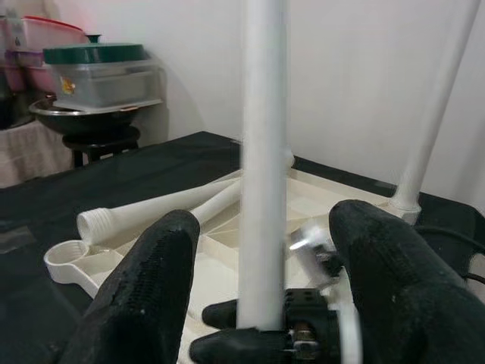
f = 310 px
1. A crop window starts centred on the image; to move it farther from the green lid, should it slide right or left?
right
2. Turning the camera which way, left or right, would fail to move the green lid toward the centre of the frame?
right
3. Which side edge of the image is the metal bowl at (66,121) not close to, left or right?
right
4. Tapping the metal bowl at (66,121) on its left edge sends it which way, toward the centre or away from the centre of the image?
toward the centre
